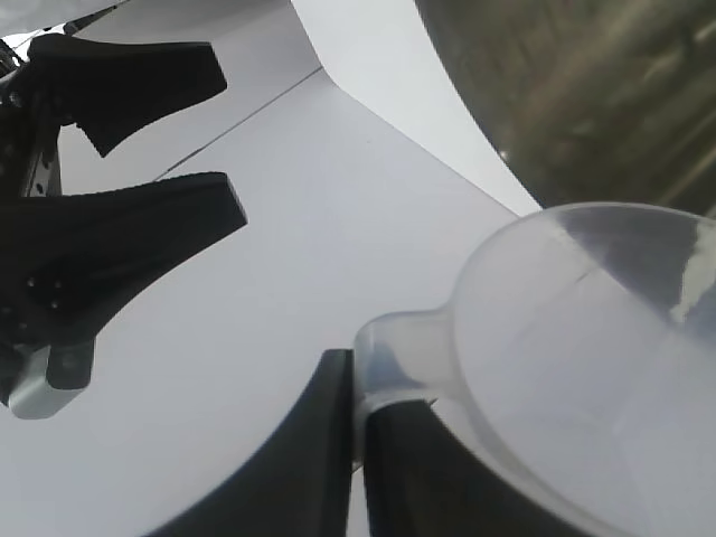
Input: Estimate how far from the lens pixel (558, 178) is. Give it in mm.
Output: 194 mm
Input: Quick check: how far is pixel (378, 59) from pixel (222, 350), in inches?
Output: 11.3 in
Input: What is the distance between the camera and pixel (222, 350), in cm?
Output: 49.3 cm
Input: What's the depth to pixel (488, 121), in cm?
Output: 19.1 cm
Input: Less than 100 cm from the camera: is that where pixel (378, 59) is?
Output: yes
